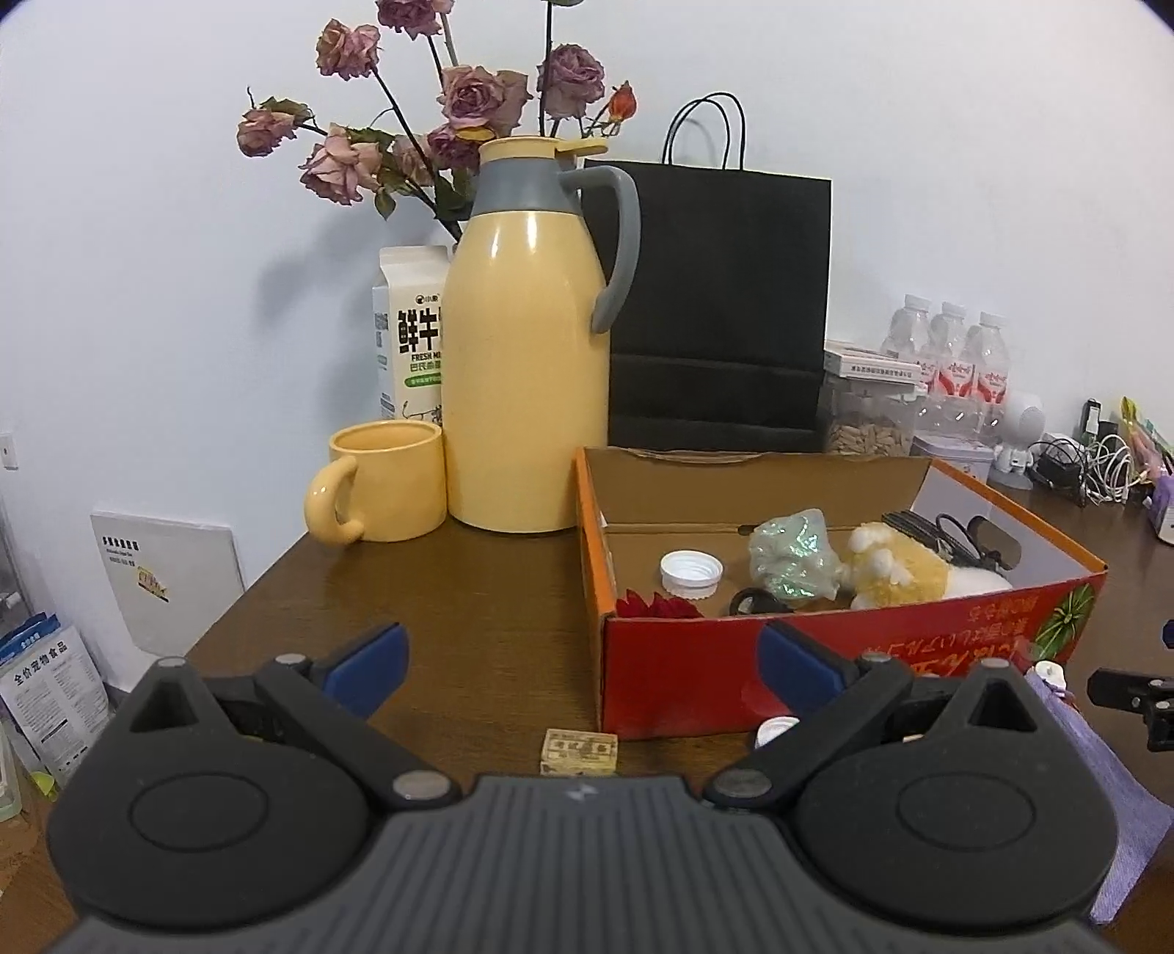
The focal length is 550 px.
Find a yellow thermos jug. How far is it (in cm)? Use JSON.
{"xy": [527, 303], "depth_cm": 37.4}
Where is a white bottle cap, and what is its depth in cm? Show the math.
Pixel: (690, 574)
Edge pixels: (661, 575), (721, 575)
Apparent span = 721 − 661 = 60 px
Real span ≈ 3.9 cm
Distance = focal length × real span ÷ apparent span = 550 × 3.9 ÷ 60 = 35.8 cm
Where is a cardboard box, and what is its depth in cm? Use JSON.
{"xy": [666, 677], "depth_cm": 21.4}
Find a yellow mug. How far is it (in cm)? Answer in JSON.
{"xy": [381, 485], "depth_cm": 39.5}
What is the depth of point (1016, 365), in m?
0.600
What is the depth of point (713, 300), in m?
0.509
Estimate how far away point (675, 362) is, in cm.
53.0
